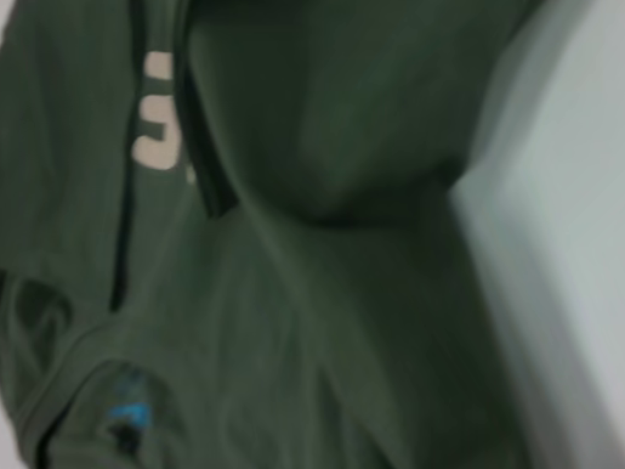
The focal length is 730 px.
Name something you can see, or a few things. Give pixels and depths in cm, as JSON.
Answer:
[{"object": "label", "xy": [126, 413], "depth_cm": 34.1}, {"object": "shirt", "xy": [341, 180], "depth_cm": 21.6}]

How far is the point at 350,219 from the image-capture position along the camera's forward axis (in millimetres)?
219

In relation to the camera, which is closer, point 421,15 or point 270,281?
point 421,15

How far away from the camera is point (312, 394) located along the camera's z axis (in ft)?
0.83

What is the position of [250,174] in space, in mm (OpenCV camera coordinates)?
(-18, -18, 217)

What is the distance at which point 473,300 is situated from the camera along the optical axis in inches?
8.26

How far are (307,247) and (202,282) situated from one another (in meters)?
0.11

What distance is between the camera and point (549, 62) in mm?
205

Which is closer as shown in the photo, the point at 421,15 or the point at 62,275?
the point at 421,15

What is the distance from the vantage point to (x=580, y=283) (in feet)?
0.64

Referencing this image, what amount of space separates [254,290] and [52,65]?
19.6cm

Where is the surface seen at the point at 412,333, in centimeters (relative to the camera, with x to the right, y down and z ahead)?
(2.7, 2.7, 20.2)

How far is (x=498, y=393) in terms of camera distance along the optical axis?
0.20m

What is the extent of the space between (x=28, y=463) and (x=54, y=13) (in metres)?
0.24

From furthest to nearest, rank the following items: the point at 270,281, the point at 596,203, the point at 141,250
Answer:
1. the point at 141,250
2. the point at 270,281
3. the point at 596,203

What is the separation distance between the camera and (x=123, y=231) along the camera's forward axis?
1.185 feet

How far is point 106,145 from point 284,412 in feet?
0.58

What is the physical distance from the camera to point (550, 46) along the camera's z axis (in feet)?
0.67
